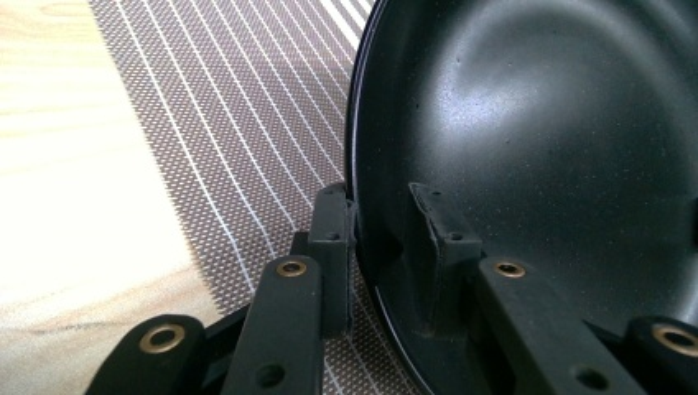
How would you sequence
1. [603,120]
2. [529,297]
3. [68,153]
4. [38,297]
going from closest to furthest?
[529,297], [38,297], [68,153], [603,120]

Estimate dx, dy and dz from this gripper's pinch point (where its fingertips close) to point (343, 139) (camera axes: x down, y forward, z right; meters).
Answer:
(-0.040, 0.094, -0.013)

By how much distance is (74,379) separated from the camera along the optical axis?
9.6cm

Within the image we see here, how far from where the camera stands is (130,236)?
4.83 inches

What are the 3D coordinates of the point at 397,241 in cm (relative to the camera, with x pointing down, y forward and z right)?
(1.3, 10.5, 1.5)

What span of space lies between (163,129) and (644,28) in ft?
0.72

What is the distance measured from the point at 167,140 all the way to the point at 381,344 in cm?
12.1

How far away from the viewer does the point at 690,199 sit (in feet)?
0.55

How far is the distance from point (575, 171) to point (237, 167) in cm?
15.1

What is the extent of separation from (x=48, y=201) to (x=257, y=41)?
14.7 centimetres

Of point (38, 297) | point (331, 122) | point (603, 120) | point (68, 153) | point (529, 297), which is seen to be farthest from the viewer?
point (331, 122)

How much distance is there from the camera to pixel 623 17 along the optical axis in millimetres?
157

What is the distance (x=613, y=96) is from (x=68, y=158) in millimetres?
227

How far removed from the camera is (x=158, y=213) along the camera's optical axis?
0.432ft

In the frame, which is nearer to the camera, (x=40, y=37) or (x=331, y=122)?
(x=40, y=37)

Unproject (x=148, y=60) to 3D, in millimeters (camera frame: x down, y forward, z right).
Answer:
(-65, 169, -95)

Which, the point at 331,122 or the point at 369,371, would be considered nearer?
the point at 369,371

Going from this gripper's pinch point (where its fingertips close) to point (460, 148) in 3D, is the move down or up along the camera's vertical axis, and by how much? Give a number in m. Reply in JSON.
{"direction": "up", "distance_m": 0.025}

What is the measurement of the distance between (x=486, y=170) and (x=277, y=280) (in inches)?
4.13

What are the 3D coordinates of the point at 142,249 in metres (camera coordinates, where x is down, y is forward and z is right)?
(0.018, 0.122, -0.071)

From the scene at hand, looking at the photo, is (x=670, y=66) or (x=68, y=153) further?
(x=670, y=66)

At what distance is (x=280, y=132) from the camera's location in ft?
0.61

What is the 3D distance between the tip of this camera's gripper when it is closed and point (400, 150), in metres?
0.03

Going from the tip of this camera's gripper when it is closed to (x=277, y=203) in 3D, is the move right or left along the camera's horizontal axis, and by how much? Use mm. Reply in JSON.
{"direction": "left", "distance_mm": 42}

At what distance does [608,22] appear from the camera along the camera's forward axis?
15.7 centimetres

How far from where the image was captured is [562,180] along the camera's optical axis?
0.511 ft

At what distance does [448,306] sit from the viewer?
77 mm
